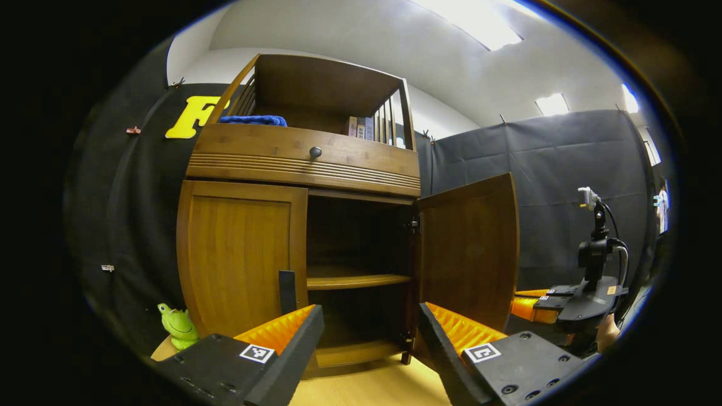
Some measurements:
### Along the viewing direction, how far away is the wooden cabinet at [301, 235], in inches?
14.8

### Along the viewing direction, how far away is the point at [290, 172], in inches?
15.3

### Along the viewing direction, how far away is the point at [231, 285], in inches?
11.9

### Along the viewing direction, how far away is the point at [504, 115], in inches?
84.7

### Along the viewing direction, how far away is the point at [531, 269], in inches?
27.5

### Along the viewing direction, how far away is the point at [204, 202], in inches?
12.2

